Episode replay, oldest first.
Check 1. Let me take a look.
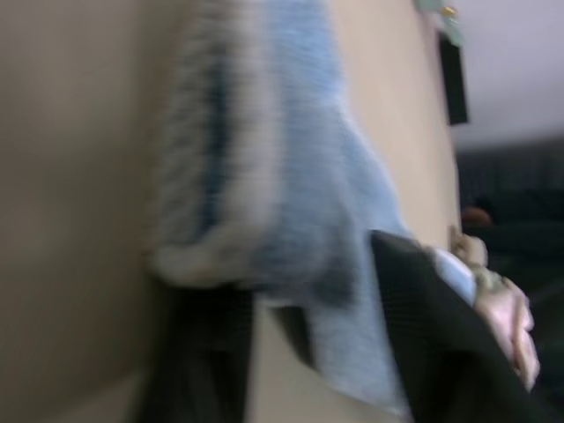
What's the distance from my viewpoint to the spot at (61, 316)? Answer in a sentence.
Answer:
From the lens, the spot at (61, 316) is about 63 mm away.
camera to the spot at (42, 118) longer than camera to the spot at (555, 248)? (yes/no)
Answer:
no
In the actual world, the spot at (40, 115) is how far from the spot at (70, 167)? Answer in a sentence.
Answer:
The actual distance between the spot at (40, 115) and the spot at (70, 167) is close to 10 mm.
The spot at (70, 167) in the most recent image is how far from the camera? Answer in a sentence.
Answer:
The range from the camera to the spot at (70, 167) in the most recent image is 65 mm.
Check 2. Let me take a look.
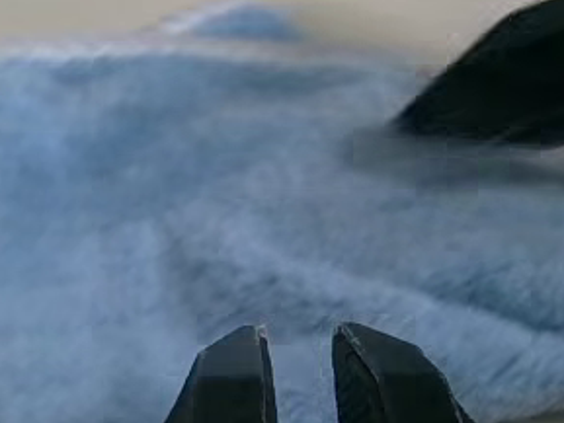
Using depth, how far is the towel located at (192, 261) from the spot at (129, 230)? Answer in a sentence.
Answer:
The towel located at (192, 261) and the spot at (129, 230) sit about 17 mm from each other.
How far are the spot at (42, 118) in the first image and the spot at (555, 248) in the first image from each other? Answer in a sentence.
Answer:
The vector from the spot at (42, 118) in the first image to the spot at (555, 248) in the first image has a length of 1032 mm.
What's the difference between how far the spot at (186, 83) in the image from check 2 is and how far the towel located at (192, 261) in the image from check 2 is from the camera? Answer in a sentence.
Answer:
Measured from the camera, the spot at (186, 83) in the image from check 2 sits behind the towel located at (192, 261) in the image from check 2 by 35 mm.
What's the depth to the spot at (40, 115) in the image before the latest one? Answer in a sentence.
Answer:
The camera is separated from the spot at (40, 115) in the image before the latest one by 61 mm.
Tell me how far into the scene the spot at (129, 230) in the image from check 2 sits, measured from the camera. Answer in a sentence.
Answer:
From where the picture was taken, the spot at (129, 230) in the image from check 2 is about 165 mm away.
